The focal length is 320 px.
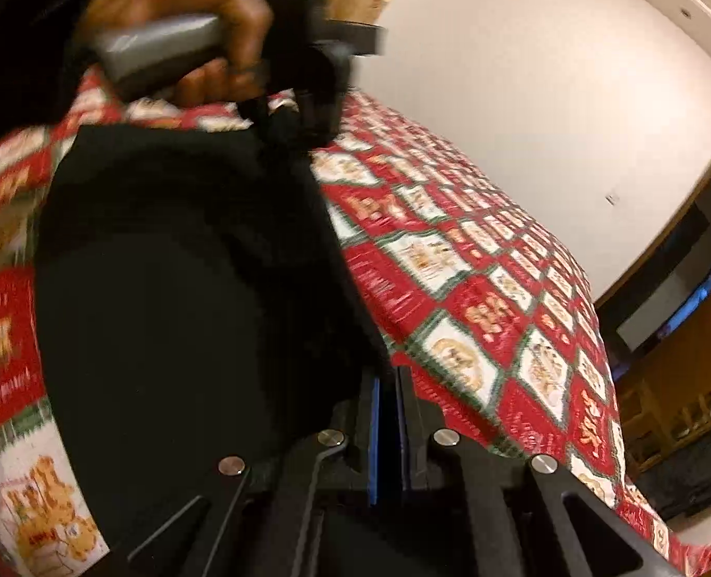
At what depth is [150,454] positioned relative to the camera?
3.80 inches

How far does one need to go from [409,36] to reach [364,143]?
2.142 m

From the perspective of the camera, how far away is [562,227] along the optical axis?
1872mm

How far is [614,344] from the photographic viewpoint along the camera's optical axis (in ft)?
9.785

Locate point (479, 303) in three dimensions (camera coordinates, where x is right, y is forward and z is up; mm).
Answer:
(128, 313, -16)

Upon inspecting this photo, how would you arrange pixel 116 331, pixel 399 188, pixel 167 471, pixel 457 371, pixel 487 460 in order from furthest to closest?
pixel 399 188, pixel 457 371, pixel 116 331, pixel 167 471, pixel 487 460

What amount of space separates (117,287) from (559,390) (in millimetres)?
372

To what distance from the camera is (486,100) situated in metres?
1.822

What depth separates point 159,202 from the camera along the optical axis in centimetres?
16.9

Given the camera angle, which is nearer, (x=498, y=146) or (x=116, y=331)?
(x=116, y=331)

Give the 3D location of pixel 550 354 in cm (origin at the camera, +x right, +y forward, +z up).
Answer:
(22.6, 31.6, -7.7)

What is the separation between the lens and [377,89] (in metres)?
2.109

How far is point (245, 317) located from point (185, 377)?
4.6cm

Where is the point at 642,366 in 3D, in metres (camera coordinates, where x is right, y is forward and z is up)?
(2.140, 1.622, -0.590)

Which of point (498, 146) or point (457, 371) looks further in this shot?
point (498, 146)

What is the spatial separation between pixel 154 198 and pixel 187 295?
0.074 metres

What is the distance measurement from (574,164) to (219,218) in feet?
7.628

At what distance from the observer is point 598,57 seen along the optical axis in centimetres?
130.1

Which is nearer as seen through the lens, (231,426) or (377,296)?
(231,426)

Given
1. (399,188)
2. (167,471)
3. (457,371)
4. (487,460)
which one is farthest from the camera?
(399,188)

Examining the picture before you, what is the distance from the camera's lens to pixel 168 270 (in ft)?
0.507

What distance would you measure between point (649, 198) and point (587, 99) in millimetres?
826

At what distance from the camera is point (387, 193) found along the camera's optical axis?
409 millimetres
